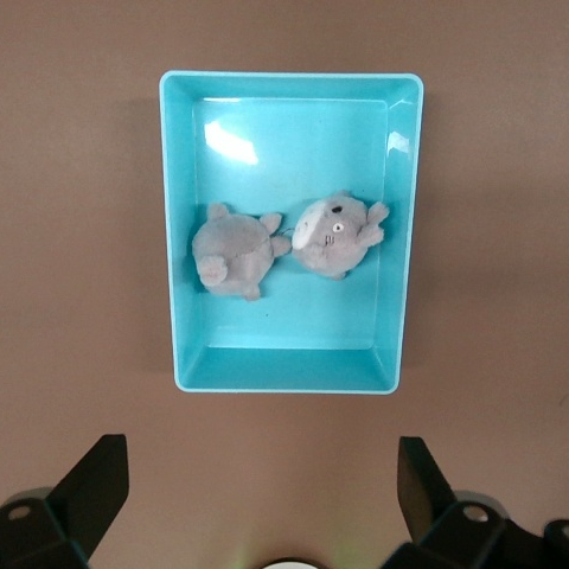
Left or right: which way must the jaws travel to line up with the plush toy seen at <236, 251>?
left

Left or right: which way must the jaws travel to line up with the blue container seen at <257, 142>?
left

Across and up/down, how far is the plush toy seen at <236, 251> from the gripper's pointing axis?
50 millimeters left, 73 millimeters up

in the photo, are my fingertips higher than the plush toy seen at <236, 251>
no

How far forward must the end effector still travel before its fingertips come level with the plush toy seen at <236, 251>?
336 millimeters

